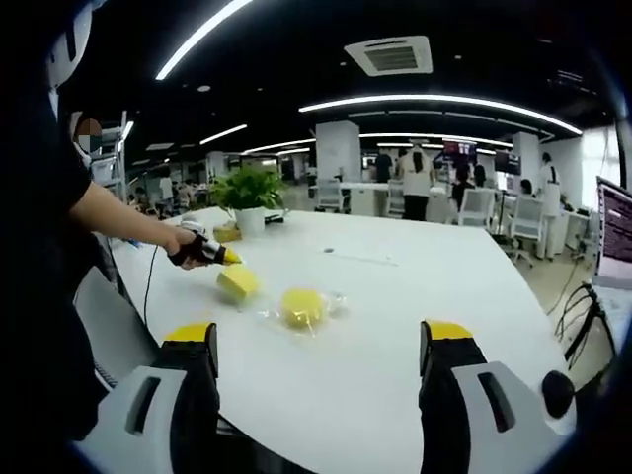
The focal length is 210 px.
Need depth of point (240, 158) from the camera. Give it in metres. Roughly is fine. Leave out the unit.
Answer:
5.3
Need to know if point (272, 261) is further from the camera than point (386, 105). Return a boolean.
Answer:
false
What's the 3D distance point (386, 105) to point (337, 186) in metres? Roughly is fine. Leave out the unit.
Answer:
2.8
What's the distance to point (337, 186) from the camera position in metres? Roughly is fine. Leave out the unit.
Answer:
3.5
Tell me if point (393, 118) is beyond 3 m from the camera. Return a boolean.
Answer:
true
What's the distance between point (240, 158) and point (458, 120) in metres? Roughly is fine. Leave out the unit.
Answer:
6.3
Tell me the distance from the viewpoint to point (176, 176). Give it in metres. Roughly is fine. Leave out the unit.
Answer:
4.8
